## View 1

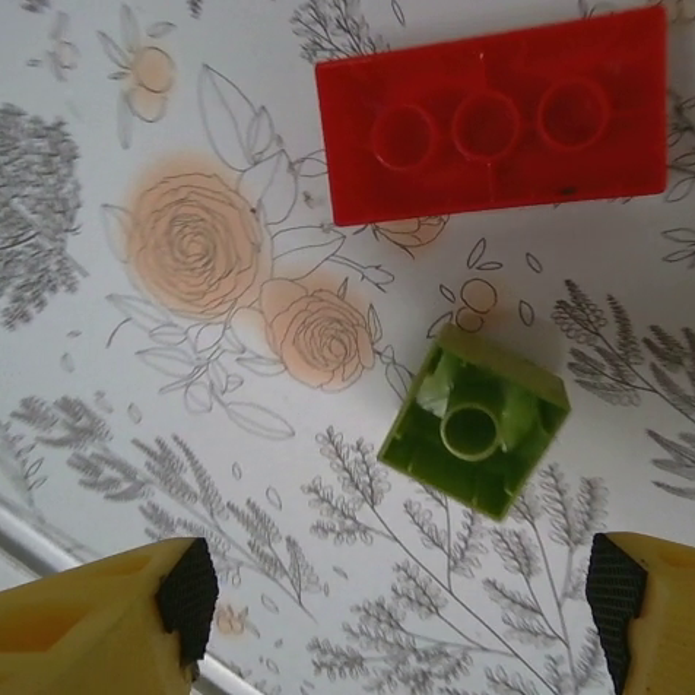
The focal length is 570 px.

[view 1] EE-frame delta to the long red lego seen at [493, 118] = right: 1.8 cm, up: 6.5 cm, forward: 4.5 cm
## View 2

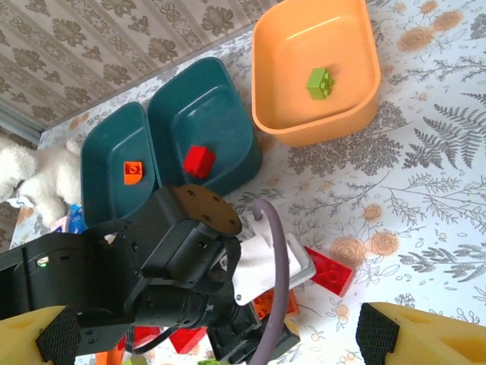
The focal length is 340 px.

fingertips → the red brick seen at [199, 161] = 43.8 cm
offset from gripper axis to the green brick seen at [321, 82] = right: 15.0 cm, up: 1.3 cm
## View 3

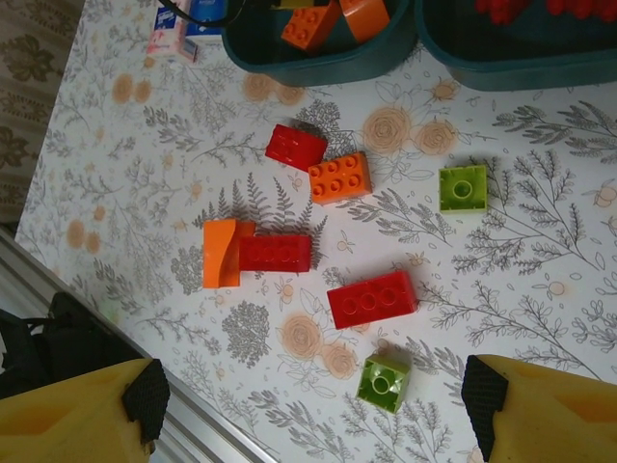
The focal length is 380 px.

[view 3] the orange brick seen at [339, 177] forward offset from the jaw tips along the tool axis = 23.0 cm
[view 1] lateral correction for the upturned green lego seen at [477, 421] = right
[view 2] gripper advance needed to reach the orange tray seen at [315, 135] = 35.0 cm
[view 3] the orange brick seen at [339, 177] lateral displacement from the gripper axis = right: 2.4 cm
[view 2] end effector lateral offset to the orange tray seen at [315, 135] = right: 13.1 cm
